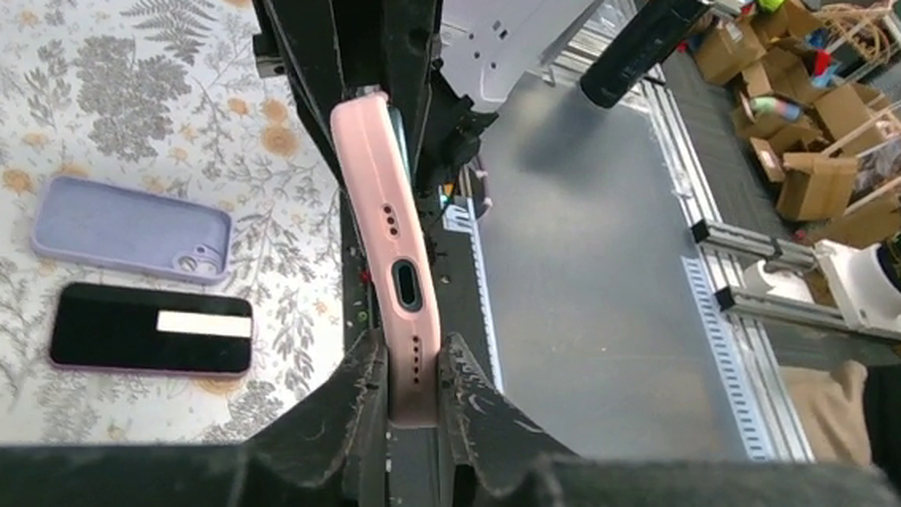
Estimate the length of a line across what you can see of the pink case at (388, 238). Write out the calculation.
Physical size ≈ 7.1 cm
Opposite edges: (360, 99), (426, 425)
Size in pixels = √((426 − 360)² + (425 − 99)²) = 333 px
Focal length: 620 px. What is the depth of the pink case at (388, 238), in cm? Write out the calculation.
Depth = focal length × physical size ÷ size in pixels = 620 × 7.1 ÷ 333 = 13.2 cm
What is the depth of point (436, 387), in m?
0.135
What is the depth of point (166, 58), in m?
0.633
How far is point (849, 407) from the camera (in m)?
0.951
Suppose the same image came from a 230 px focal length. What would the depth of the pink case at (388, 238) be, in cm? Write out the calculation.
Depth = focal length × physical size ÷ size in pixels = 230 × 7.1 ÷ 333 = 4.9 cm
